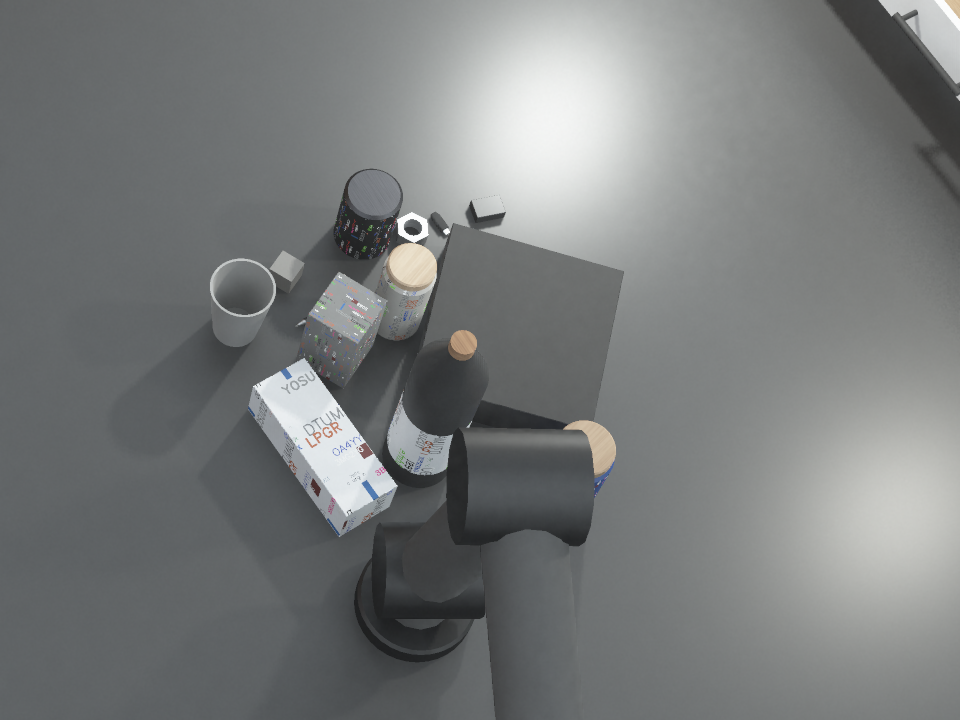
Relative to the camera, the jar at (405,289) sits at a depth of two hundred sixty-five centimetres.
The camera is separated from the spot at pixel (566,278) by two hundred seventy-nine centimetres.
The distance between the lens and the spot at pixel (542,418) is two hundred seventy centimetres.
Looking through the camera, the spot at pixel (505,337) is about two hundred seventy-three centimetres away.
